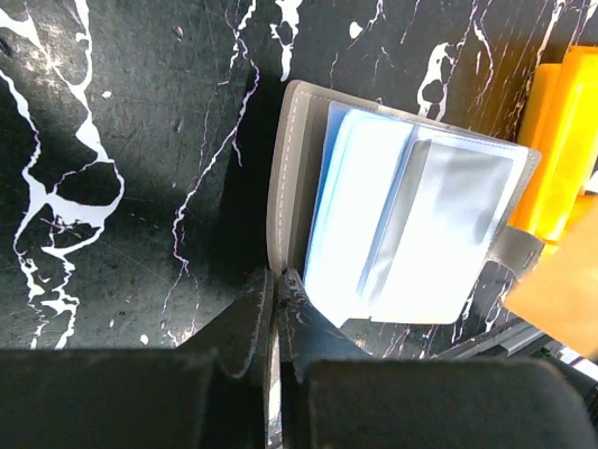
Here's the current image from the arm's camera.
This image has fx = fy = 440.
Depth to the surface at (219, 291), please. 6.5 in
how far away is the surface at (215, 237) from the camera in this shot 6.0 in
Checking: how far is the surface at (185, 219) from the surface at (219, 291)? 1.4 in
